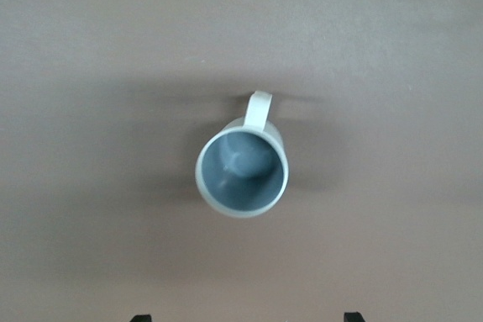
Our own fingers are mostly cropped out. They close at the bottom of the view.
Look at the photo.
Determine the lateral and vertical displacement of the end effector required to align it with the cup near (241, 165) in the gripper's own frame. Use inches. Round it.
1 inch to the left / 3 inches up
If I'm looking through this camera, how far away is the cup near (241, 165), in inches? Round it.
15 inches
